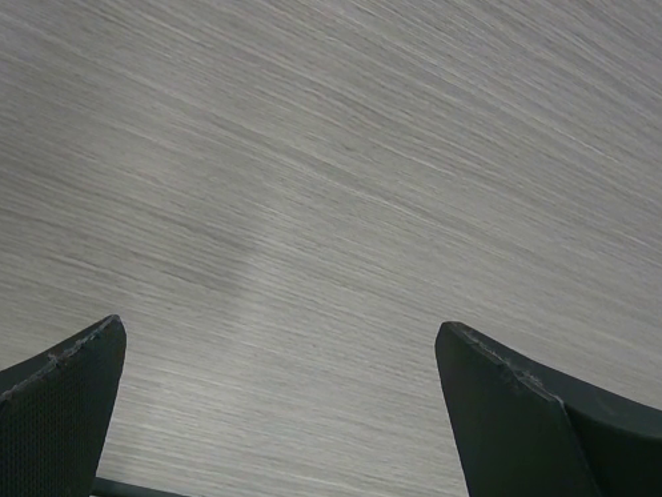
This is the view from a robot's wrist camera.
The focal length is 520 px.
range point x=405, y=465 to point x=192, y=243 (cm): 22.0
straight-line distance point x=97, y=253 to point x=346, y=279 (cm): 15.8
point x=97, y=253 distance to camera (cm): 29.6
point x=346, y=279 range from camera (cm): 35.3
point x=437, y=67 or point x=199, y=131 farther away: point x=437, y=67
point x=61, y=140 ↔ point x=437, y=67 distance (cm): 24.9
point x=405, y=465 vs point x=61, y=140 closest: point x=61, y=140
point x=192, y=243 distance from viewpoint (cm): 31.5
